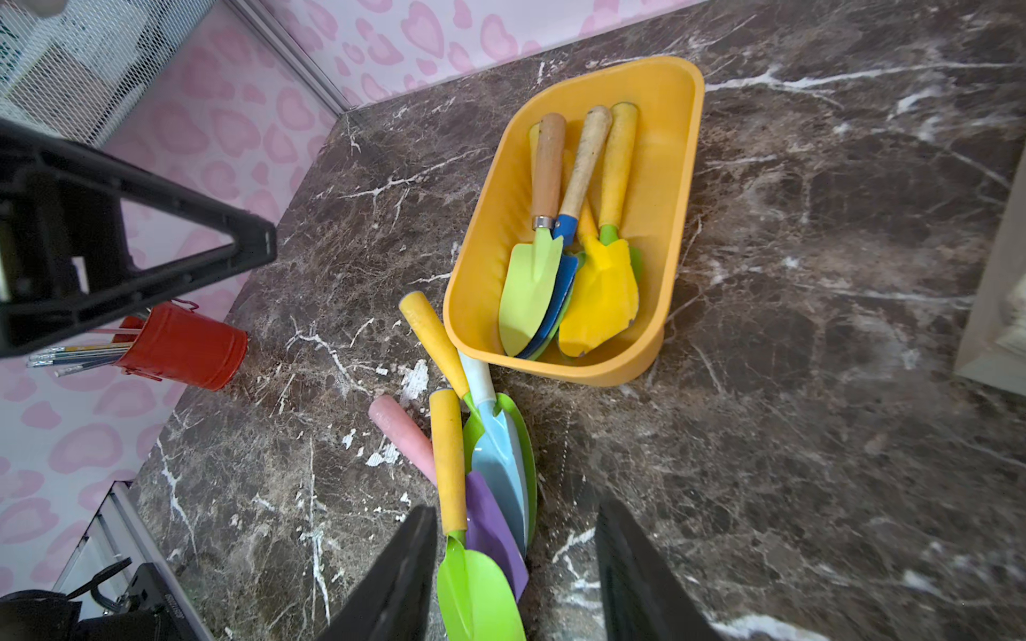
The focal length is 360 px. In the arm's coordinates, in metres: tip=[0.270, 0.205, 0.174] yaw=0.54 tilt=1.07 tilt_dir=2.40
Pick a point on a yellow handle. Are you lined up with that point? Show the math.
Yellow handle: pixel (449, 461)
Going straight down, the gripper lands at: (633, 540)
Offset right in the image ≈ -0.119 m
Offset up in the image ≈ 0.047 m
Image right, in the arm's axes = (cos(yaw), sin(yaw)) = (cos(0.54), sin(0.54)) = (0.858, 0.514)
Image up, in the arm's axes = (-sin(yaw), cos(yaw)) = (-0.514, 0.858)
Move = offset right * image right + offset up * image up = -0.119 * (0.858, 0.514) + 0.047 * (-0.514, 0.858) = (-0.126, -0.021) m
Goal = tip + move = (0.270, 0.205) + (-0.126, -0.021) = (0.144, 0.184) m
Length of the move = sqrt((-0.126)^2 + (-0.021)^2) = 0.128 m
Lined up (within 0.02 m)? 0.128 >= 0.02, so no
